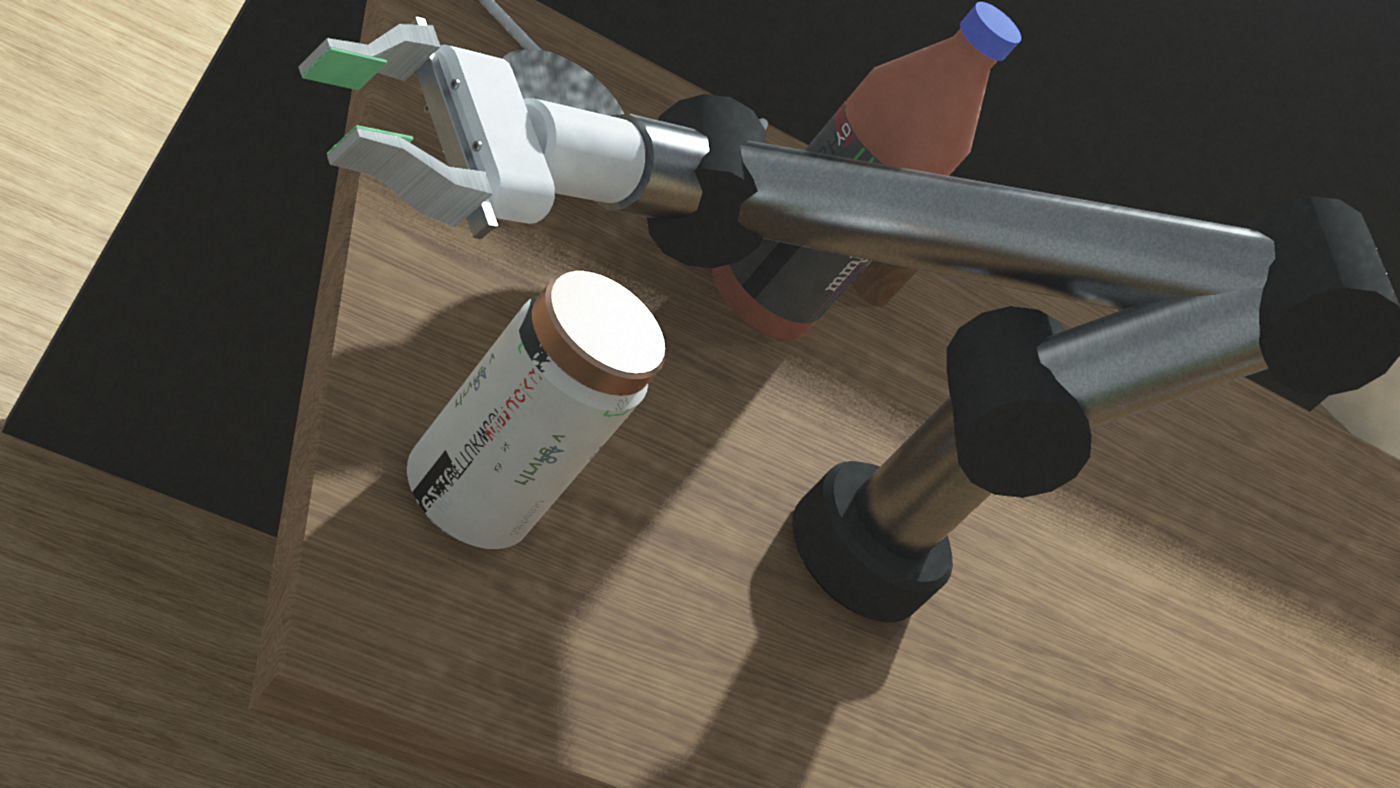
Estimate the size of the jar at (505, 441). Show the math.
Real size ≈ 13.3 cm
Edge pixels: (435, 524), (632, 294)
Size in pixels = sqrt((632 - 435)^2 + (524 - 294)^2) = 303 px
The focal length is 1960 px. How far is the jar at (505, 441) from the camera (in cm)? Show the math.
Depth = focal length * real size / size in pixels = 1960 * 13.3 / 303 = 86.0 cm
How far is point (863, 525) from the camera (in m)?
0.987
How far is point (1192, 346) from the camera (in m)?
0.900
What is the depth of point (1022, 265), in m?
0.941
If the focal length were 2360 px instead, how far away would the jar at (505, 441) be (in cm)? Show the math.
Depth = focal length * real size / size in pixels = 2360 * 13.3 / 303 = 103.6 cm
